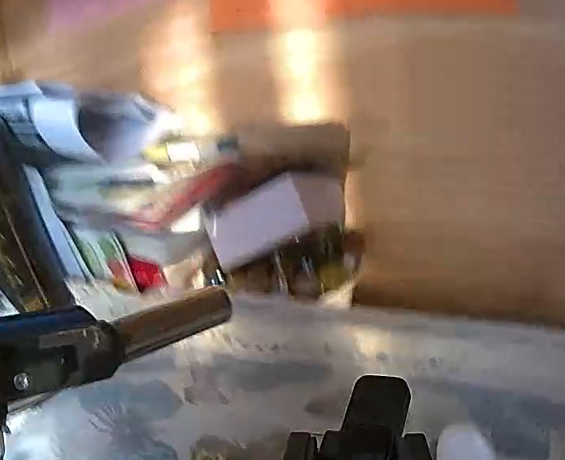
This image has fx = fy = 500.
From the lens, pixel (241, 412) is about two hundred seventy-four millimetres away.
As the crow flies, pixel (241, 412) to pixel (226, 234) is one hundred twelve millimetres.
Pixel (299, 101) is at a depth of three hundred forty-two millimetres.
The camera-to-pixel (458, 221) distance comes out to three hundred twenty-two millimetres.
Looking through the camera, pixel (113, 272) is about three hundred thirty millimetres away.
